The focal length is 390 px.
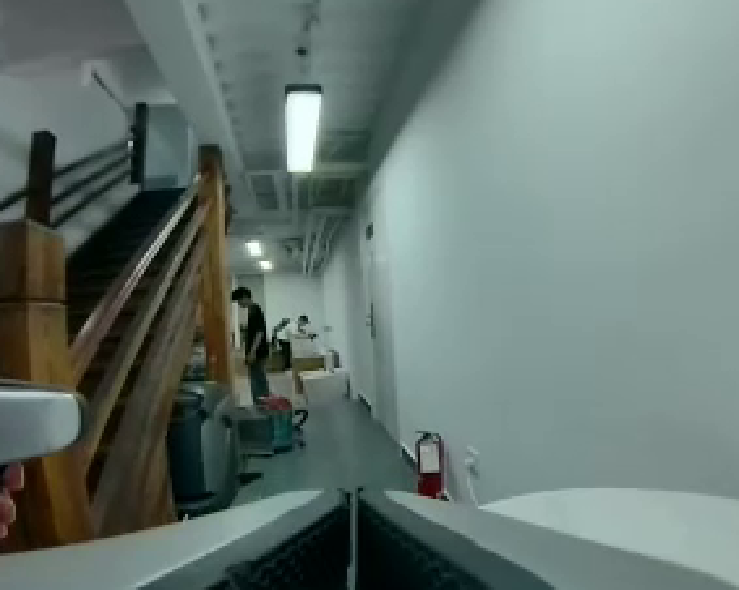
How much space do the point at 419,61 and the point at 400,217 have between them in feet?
3.212

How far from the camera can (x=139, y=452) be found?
1385 millimetres

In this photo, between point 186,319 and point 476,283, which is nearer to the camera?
point 476,283

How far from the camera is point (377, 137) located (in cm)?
308.4

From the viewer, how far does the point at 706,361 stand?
590 mm

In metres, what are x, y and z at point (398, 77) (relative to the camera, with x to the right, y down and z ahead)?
(0.194, -1.423, 2.391)

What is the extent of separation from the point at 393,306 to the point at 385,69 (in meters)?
1.665

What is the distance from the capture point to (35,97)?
8.004 ft

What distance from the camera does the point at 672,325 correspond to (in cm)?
66.9

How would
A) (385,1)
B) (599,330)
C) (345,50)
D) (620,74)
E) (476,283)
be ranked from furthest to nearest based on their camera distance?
1. (345,50)
2. (385,1)
3. (476,283)
4. (599,330)
5. (620,74)

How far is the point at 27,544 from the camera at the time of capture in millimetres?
562

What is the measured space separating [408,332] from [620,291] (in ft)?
5.807

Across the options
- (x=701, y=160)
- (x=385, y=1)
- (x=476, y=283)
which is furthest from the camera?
(x=385, y=1)

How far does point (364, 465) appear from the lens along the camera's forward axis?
108.02 inches

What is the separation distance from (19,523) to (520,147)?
1605 mm

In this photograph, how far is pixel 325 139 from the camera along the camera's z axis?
11.078 feet

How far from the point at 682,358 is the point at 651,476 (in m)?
0.270

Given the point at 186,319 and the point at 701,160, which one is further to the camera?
the point at 186,319

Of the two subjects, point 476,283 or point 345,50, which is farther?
point 345,50

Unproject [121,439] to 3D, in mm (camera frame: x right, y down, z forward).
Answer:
(-787, 463, 1090)

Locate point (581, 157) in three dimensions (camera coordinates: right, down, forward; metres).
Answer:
(0.531, -0.343, 0.900)

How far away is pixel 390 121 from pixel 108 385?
241.5 centimetres

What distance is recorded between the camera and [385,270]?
3.132 m
